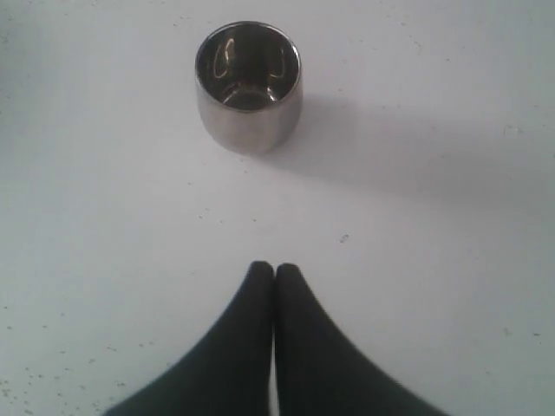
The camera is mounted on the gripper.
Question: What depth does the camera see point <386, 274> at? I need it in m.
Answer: Approximately 0.308 meters.

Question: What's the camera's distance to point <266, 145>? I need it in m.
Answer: The depth is 0.321 meters.

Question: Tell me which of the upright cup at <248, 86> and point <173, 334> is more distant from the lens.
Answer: The upright cup at <248, 86> lies farther out.

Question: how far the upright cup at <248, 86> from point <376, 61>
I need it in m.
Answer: It's about 0.118 meters.

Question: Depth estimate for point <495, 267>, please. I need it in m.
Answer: Around 0.311 meters.

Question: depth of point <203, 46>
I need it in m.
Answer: The depth is 0.282 meters.

